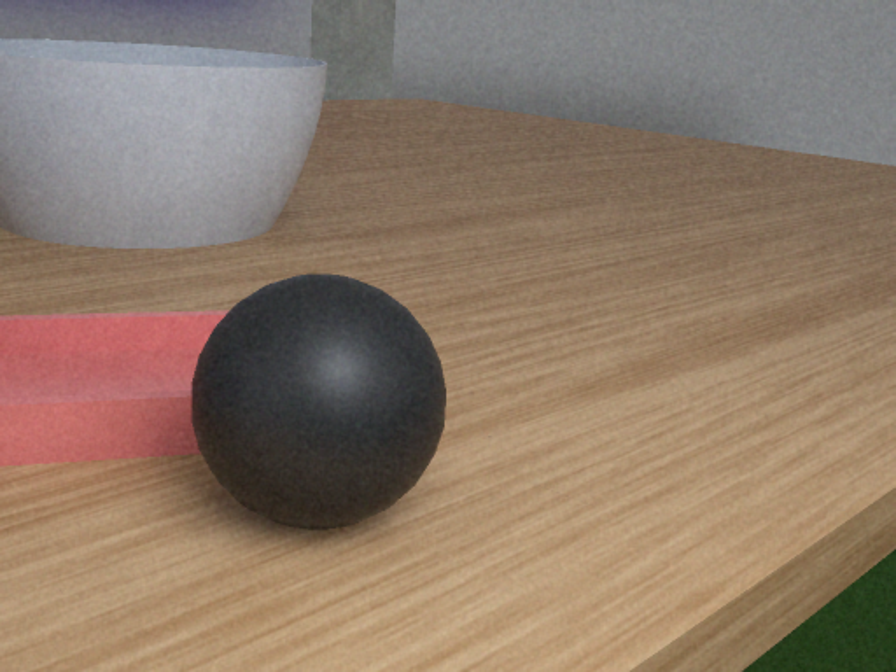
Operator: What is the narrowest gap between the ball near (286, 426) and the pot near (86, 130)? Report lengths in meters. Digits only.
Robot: 0.276
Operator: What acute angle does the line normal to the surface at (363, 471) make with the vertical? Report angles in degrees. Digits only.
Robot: 77
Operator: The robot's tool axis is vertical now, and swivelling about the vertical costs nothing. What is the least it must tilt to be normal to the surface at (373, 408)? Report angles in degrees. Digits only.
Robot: 76
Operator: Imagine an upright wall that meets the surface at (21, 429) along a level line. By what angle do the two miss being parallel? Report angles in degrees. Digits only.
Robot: 0
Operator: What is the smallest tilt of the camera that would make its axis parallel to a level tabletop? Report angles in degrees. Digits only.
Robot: 17
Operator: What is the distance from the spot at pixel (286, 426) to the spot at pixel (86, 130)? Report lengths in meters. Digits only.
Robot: 0.345
